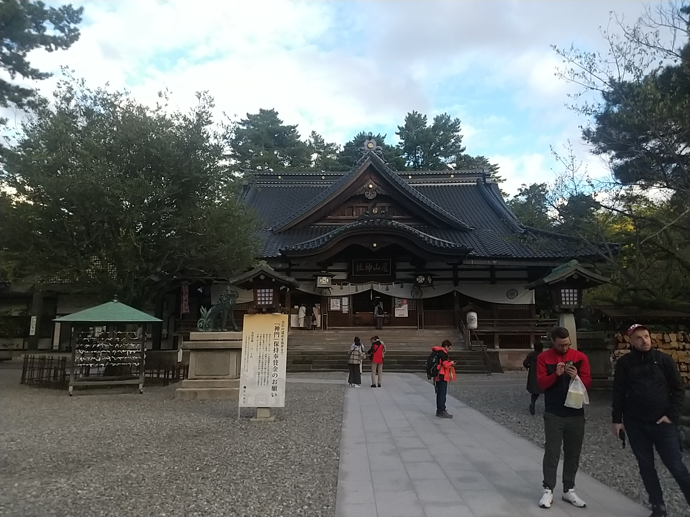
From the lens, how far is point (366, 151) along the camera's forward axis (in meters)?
23.5

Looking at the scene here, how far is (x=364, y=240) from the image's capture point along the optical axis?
806 inches

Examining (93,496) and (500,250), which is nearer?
(93,496)

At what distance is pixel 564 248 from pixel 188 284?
16.2 metres

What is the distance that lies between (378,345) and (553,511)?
8.51 m

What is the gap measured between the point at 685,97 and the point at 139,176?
480 inches

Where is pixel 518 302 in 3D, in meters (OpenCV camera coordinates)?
(7.78, 1.97, 21.14)

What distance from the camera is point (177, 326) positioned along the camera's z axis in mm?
20375

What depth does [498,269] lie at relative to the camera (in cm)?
2148

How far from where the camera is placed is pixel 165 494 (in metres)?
4.47

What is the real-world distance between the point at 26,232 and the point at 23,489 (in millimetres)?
9581

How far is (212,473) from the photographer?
514 cm

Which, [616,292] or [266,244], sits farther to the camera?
[266,244]

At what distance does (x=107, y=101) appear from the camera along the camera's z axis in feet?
44.8

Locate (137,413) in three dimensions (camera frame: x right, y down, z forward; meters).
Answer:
(-3.86, 2.89, 8.78)

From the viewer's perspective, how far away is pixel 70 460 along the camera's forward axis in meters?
5.61

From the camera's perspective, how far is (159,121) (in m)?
13.4

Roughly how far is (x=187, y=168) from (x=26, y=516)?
415 inches

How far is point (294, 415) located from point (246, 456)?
288cm

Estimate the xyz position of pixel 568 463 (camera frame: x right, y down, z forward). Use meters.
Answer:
(2.00, 1.84, 4.23)

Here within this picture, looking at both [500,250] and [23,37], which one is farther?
[500,250]

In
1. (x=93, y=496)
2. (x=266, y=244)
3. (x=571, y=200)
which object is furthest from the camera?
(x=266, y=244)

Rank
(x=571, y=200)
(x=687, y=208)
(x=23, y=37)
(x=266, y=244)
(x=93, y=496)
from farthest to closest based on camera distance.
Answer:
(x=266, y=244)
(x=23, y=37)
(x=571, y=200)
(x=687, y=208)
(x=93, y=496)
